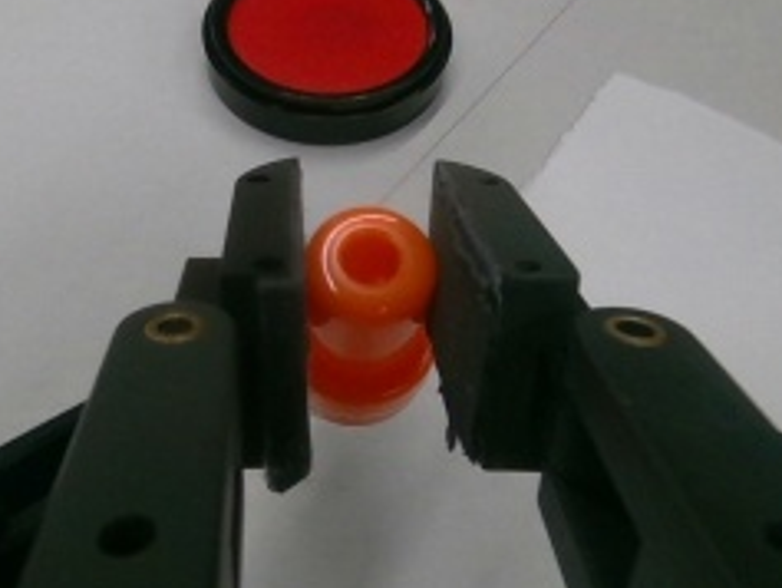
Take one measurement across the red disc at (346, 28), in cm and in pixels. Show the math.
Actual span ~ 5.4 cm
Edge pixels: (229, 28), (427, 28)
Apparent span = 427 - 229 = 198 px
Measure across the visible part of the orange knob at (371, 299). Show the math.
Actual span ~ 3.3 cm
Edge pixels: (371, 209), (371, 421)
Apparent span = 421 - 209 = 212 px
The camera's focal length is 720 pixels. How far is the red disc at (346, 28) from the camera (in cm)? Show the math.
Distance from the camera = focal length * actual span / apparent span = 720 * 5.4 / 198 = 19.6 cm
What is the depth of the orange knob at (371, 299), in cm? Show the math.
Distance from the camera = focal length * actual span / apparent span = 720 * 3.3 / 212 = 11.2 cm
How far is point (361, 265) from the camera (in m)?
0.107
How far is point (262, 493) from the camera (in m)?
0.144
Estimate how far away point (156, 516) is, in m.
0.053
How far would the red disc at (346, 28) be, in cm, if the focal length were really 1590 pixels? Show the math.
Distance from the camera = focal length * actual span / apparent span = 1590 * 5.4 / 198 = 43.4 cm
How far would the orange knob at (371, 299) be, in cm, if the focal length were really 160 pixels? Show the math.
Distance from the camera = focal length * actual span / apparent span = 160 * 3.3 / 212 = 2.5 cm
